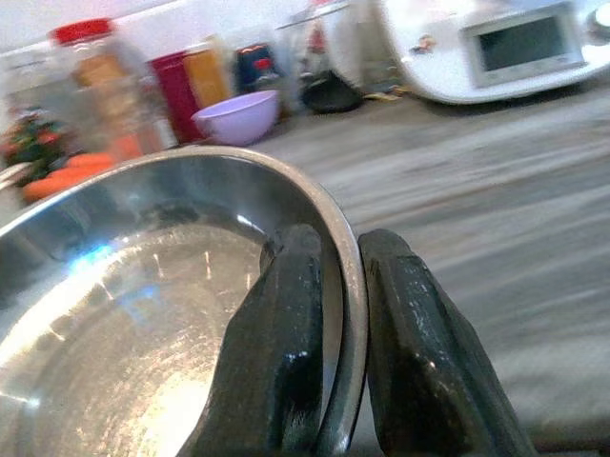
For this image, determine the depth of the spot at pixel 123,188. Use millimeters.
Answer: 168
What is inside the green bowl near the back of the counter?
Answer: The bowl near the back is purple, not green, and its contents can't be seen clearly.
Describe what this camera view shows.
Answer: Two dark gripper fingers are on either side of the rim of a shiny metal bowl or pan. Behind it is a grey, wood-grain surface with blurry items along the back, including a purple bowl, a clear container with a red top and some orange objects. A white device with a dark display sits at the upper right.
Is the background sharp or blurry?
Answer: Blurry, out of focus
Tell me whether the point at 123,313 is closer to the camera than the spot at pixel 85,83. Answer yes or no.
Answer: Yes
